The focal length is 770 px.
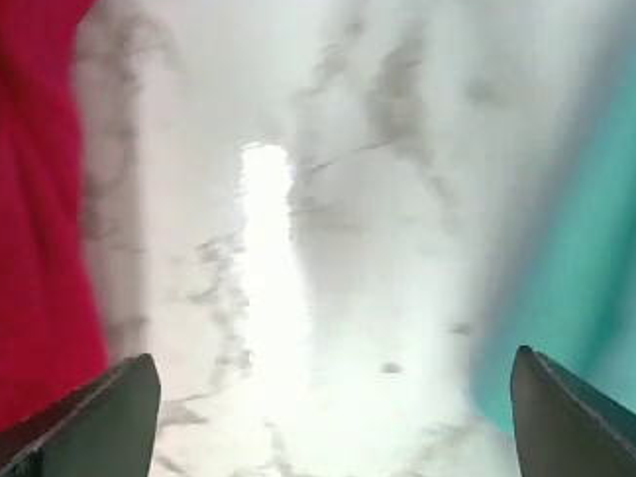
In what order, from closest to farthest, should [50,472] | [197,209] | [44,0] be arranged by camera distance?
[50,472] < [44,0] < [197,209]

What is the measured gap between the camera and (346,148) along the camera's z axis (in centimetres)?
20.2

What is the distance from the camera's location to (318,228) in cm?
20.8

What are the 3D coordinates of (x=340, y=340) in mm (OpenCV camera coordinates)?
(6, 29, 215)

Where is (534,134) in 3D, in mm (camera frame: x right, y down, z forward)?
(54, -26, 193)

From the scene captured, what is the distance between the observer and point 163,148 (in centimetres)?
21.1

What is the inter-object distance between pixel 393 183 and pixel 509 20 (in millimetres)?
49

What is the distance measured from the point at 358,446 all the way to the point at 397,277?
5.2 cm

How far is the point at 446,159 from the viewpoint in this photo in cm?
19.8

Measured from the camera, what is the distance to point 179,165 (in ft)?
0.69

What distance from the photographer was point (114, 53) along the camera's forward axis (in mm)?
208

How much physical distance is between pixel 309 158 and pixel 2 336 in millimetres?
89

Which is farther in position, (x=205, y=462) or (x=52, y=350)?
(x=205, y=462)

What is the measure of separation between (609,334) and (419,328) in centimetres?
5.0

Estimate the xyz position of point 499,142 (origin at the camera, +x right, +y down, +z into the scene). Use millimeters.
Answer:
(46, -24, 195)

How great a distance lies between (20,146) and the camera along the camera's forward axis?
187 millimetres

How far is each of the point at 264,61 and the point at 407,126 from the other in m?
0.04

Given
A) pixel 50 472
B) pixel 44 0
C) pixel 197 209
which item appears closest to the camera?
pixel 50 472

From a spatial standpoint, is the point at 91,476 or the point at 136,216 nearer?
the point at 91,476

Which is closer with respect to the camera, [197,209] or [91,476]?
[91,476]

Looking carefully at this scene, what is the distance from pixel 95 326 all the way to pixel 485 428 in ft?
0.36

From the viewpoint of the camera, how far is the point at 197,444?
0.756ft

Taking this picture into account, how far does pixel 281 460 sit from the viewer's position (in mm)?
226
